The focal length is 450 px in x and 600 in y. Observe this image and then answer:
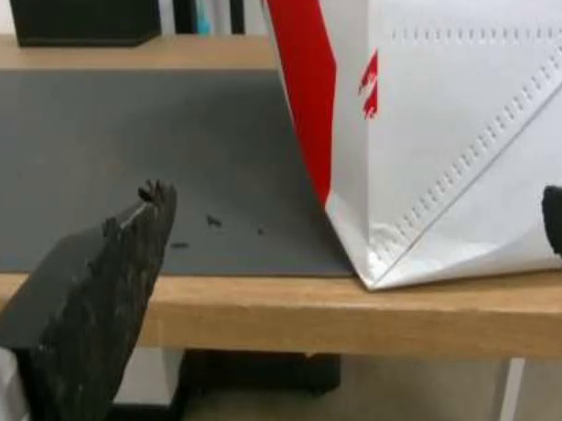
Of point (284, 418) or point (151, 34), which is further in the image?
point (284, 418)

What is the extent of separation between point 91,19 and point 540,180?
0.742 m

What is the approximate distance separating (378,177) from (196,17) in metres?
0.918

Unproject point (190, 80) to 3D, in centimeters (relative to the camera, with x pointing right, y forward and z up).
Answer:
(-11.9, 60.8, 13.1)

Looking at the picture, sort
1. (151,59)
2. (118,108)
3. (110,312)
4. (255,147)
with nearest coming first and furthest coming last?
(110,312), (255,147), (118,108), (151,59)

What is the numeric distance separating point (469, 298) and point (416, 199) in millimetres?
52

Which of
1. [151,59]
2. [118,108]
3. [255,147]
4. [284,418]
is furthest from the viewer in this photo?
[284,418]

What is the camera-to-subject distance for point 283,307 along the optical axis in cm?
24.7

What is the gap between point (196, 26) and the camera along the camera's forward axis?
105.0 cm

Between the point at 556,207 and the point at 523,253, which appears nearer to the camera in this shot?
the point at 556,207

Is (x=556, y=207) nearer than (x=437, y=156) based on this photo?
Yes

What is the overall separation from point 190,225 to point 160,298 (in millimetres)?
64

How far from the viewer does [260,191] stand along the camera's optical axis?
34.6 centimetres

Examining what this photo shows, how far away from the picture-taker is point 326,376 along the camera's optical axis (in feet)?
4.081

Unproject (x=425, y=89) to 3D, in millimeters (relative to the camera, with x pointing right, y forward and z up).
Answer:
(70, 209, 44)

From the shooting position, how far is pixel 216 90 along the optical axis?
0.566m

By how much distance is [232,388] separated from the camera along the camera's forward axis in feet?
4.274

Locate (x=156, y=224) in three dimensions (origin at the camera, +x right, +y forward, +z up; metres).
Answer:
(-0.031, 0.118, -0.003)

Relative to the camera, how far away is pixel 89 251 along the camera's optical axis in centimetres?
9.6

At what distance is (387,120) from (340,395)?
1128mm

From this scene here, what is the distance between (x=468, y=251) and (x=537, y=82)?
74 mm

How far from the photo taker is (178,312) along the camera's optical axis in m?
0.259

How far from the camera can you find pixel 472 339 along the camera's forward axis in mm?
233
